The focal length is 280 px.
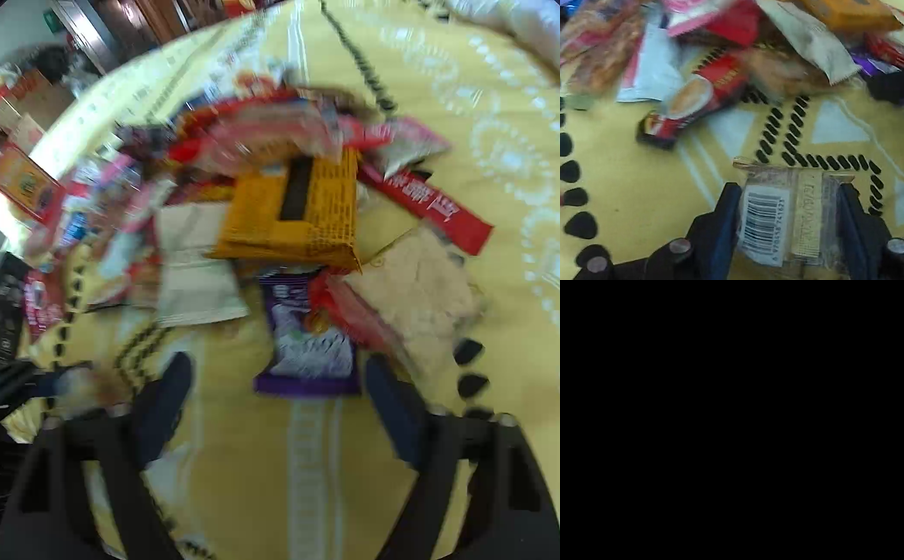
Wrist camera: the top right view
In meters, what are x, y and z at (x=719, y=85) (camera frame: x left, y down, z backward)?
(0.008, -0.032, -0.162)

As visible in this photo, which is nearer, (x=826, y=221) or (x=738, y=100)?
(x=826, y=221)

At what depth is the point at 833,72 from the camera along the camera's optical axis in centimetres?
15.7

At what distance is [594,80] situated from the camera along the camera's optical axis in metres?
0.165

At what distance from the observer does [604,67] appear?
16.5 cm

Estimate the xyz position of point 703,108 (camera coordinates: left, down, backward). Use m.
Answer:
(0.016, -0.018, -0.156)

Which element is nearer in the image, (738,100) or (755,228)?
(755,228)

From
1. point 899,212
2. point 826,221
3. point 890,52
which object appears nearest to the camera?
point 826,221

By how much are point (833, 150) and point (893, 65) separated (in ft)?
0.353

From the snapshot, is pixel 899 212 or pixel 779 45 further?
pixel 779 45

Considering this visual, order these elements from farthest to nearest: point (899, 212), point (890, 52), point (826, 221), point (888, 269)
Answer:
point (890, 52), point (899, 212), point (826, 221), point (888, 269)

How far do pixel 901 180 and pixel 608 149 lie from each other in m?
0.171

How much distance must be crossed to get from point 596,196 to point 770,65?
125 mm

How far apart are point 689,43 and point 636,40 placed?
0.037 metres

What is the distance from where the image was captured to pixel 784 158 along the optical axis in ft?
0.504

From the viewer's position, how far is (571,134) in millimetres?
153

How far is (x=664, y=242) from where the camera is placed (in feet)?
0.417

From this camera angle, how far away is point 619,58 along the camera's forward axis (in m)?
0.167

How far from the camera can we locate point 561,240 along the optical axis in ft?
0.395

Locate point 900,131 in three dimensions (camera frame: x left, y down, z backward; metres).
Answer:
(-0.114, -0.005, -0.168)

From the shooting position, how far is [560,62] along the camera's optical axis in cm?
17.4

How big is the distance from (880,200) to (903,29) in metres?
0.178

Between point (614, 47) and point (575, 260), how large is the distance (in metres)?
0.129
